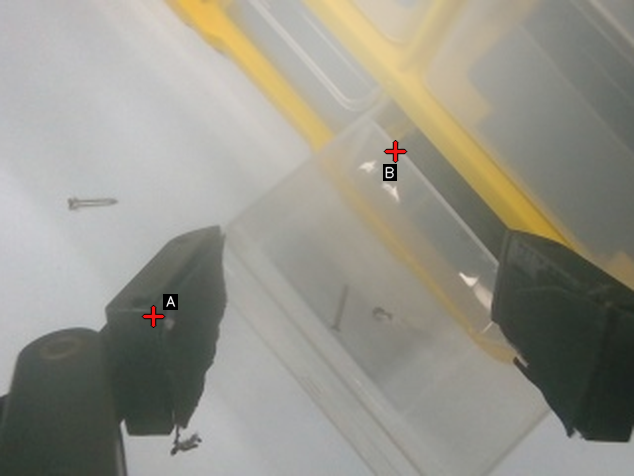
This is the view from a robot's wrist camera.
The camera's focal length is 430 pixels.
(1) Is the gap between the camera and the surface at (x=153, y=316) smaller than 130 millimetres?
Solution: yes
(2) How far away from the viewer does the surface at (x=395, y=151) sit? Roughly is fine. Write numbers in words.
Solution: one hundred fifty-seven millimetres
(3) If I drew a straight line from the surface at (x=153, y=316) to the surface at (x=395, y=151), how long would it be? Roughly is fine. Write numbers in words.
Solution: one hundred fourteen millimetres
